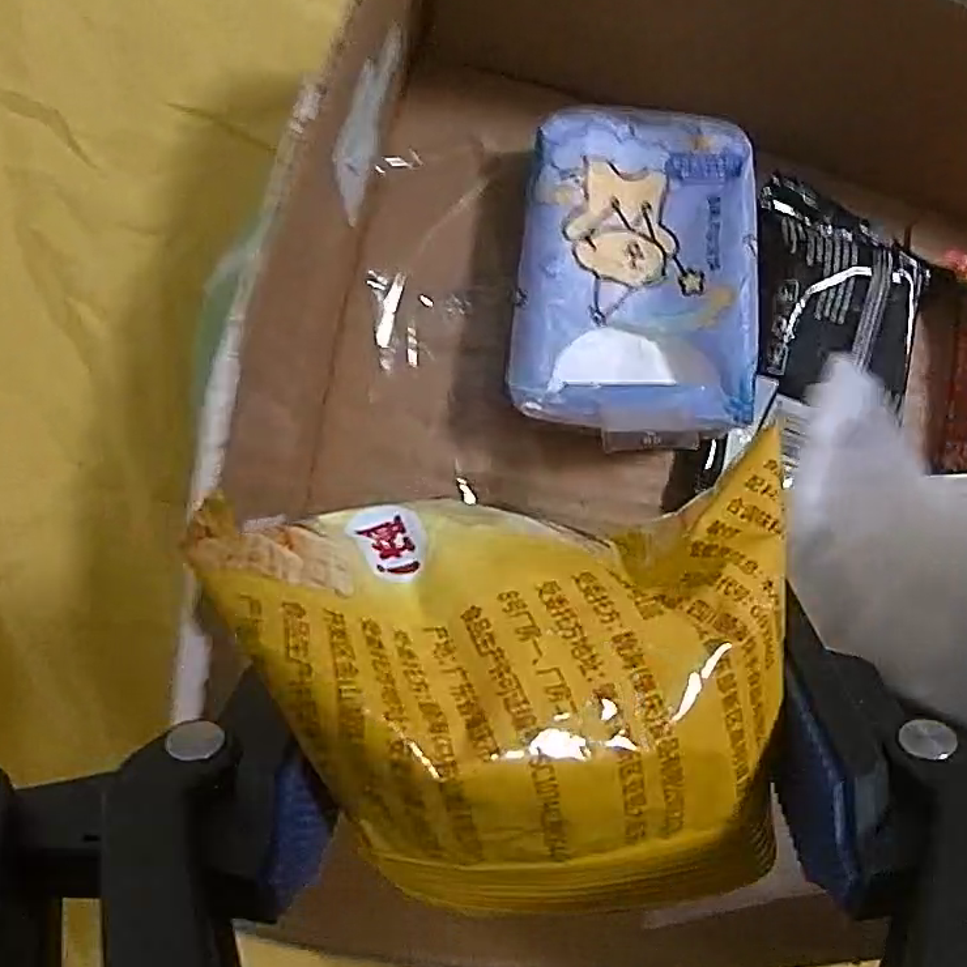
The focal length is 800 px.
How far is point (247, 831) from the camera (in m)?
0.07
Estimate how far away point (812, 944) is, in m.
0.15
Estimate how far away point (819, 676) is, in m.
0.09
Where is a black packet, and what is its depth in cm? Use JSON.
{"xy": [835, 298], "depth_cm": 26.3}
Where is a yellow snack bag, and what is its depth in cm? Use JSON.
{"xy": [536, 664], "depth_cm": 7.8}
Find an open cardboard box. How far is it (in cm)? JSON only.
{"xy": [810, 9], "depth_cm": 20.9}
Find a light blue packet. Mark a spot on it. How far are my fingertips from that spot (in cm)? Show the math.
Where the fingertips would meet: pixel (551, 580), depth ≈ 13.1 cm
Light blue packet: pixel (634, 292), depth ≈ 23.4 cm
Ahead = object depth - fingertip depth = 23.4 - 13.1 = 10.3 cm
Right of the fingertips ≈ 2.4 cm
Down from the fingertips ≈ -5.8 cm
Total distance = √(ahead² + right² + down²) = √(10.3² + 2.4² + (-5.8)²) = 12.1 cm
